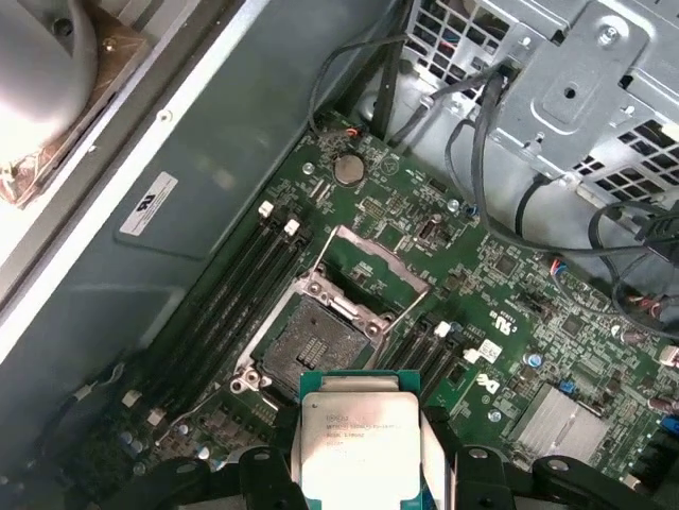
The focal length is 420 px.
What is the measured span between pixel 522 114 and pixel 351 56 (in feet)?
0.412

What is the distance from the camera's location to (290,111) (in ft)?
0.817

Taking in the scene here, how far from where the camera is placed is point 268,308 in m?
0.281

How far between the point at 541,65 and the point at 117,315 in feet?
0.818

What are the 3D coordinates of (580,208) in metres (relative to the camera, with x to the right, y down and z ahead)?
(0.173, -0.036, 0.296)

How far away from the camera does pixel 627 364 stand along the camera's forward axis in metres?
0.274

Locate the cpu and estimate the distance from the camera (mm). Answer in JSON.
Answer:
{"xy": [359, 445], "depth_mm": 152}

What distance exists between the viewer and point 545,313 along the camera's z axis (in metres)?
0.278

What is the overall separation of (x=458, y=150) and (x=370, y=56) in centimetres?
9.4

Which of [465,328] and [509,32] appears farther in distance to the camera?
[465,328]

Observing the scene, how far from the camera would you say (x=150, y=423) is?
277mm

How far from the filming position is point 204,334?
0.919 ft

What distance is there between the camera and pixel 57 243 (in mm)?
135

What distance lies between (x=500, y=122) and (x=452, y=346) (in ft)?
0.448

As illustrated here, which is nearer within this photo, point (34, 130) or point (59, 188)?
point (59, 188)

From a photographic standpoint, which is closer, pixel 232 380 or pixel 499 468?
pixel 499 468

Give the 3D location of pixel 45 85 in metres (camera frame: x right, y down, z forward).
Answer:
(-0.198, -0.118, 0.282)

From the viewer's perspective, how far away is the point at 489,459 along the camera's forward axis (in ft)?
0.353
